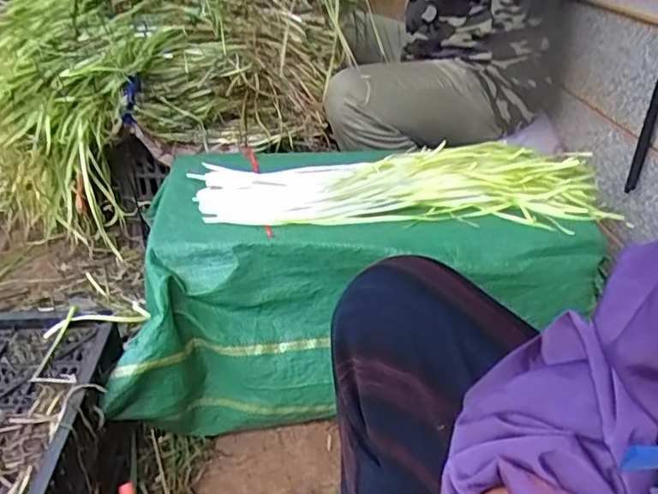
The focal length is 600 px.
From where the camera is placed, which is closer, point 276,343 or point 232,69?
point 276,343

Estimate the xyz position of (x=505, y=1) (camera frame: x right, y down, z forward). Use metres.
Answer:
(0.335, -0.465, 1.144)

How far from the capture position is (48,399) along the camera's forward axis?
692 mm

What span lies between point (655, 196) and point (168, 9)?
0.905m

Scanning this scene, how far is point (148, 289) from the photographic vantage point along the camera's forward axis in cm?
81.1

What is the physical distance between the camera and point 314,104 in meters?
1.204

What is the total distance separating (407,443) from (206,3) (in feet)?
2.979

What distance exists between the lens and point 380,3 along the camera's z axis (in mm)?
2344

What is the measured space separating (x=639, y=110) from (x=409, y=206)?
1.621 ft

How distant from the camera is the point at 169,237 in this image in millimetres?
821

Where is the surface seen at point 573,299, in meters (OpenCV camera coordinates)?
(0.357, 0.077, 0.881)

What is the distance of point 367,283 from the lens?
48.4cm

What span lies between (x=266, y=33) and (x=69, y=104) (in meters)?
0.386

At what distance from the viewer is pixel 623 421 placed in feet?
1.061

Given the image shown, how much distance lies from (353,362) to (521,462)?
19.1 centimetres

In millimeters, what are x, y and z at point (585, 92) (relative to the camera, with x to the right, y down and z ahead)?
(520, -313, 1223)

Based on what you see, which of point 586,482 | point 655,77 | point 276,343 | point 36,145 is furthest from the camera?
point 36,145

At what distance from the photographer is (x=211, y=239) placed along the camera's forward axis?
808 millimetres

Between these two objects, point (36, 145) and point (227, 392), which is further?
point (36, 145)

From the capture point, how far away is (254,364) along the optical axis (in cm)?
83.4

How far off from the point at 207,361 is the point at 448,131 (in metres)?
0.684

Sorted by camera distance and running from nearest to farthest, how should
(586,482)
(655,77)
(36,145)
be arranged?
(586,482) < (655,77) < (36,145)

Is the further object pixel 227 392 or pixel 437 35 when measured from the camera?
pixel 437 35
